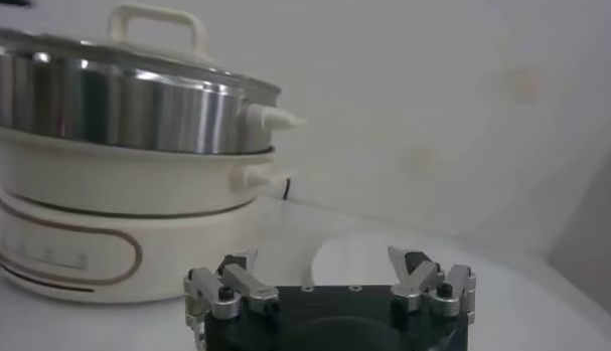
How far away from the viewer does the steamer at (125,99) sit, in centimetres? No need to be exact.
About 25 centimetres

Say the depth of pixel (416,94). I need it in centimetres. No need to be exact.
About 66 centimetres

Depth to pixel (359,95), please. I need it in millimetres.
About 684 millimetres

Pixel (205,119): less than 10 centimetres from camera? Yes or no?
No

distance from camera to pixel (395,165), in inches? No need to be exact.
About 27 inches

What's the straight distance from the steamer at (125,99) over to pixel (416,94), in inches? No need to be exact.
About 22 inches

